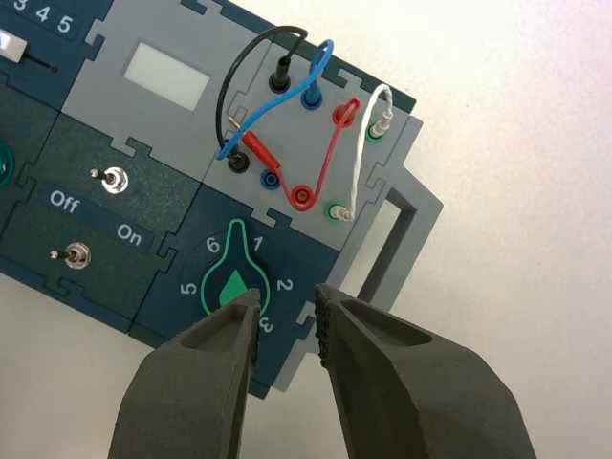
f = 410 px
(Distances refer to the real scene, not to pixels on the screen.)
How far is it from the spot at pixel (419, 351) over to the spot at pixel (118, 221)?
~21.7 centimeters.

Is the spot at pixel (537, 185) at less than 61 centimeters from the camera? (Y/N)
Y.

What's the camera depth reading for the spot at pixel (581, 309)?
~38.5 centimeters.

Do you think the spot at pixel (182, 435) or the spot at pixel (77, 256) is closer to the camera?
The spot at pixel (182, 435).

